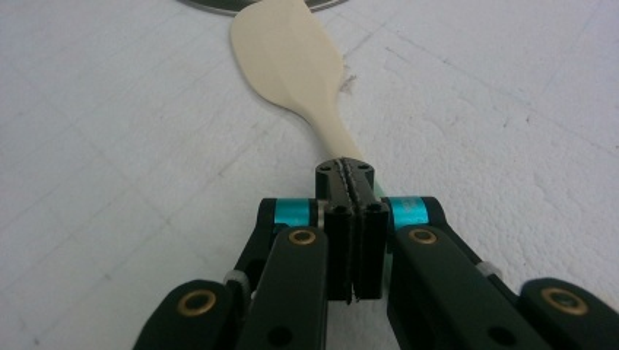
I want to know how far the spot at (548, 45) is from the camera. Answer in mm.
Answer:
approx. 142 millimeters
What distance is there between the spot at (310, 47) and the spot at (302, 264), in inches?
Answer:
approx. 4.3 inches
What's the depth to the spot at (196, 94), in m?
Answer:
approx. 0.132 meters
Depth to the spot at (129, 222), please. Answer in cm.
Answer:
approx. 10.8 centimeters
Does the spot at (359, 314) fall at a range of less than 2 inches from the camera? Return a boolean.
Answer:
false
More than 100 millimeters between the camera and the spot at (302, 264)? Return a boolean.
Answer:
false
